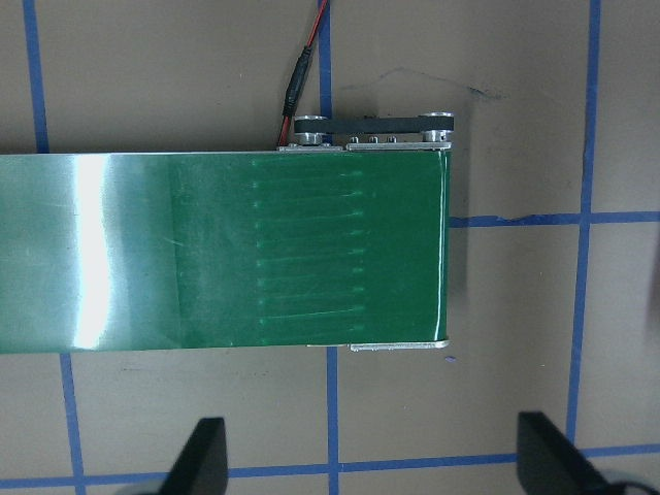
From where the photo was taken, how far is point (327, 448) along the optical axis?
0.466 meters

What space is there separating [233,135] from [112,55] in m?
0.118

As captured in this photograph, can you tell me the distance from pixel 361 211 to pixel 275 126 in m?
0.117

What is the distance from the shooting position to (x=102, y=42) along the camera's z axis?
39.7cm

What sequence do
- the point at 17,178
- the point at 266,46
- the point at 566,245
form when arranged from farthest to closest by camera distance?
the point at 566,245
the point at 266,46
the point at 17,178

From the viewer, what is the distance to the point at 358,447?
468 mm

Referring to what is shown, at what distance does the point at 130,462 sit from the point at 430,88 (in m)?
0.447

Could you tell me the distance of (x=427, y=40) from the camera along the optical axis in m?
0.412

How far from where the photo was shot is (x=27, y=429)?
44.5 centimetres

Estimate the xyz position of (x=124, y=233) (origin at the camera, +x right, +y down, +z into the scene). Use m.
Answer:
(-0.159, -0.010, 0.361)

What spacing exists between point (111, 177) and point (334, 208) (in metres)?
0.167

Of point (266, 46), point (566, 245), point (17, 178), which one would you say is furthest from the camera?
point (566, 245)

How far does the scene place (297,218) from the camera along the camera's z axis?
0.365 meters

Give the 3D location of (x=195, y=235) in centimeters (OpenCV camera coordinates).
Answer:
(-10.6, -0.9, 36.4)

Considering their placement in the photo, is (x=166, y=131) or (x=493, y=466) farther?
(x=493, y=466)

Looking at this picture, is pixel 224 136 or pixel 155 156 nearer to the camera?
pixel 155 156

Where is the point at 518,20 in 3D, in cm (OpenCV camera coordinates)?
(16.0, -19.7, 41.4)

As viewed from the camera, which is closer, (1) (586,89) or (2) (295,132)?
(2) (295,132)

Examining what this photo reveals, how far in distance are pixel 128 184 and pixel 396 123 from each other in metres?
0.208

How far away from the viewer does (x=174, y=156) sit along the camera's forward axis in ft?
1.160

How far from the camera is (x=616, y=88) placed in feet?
1.403

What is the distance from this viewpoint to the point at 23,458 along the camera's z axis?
1.475 feet

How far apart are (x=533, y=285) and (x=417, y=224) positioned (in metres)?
0.159
